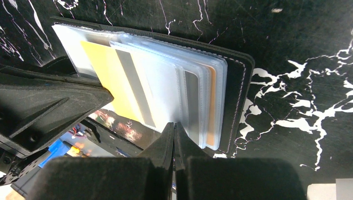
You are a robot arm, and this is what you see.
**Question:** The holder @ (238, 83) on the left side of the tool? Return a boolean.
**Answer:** False

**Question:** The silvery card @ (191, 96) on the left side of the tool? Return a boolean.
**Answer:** False

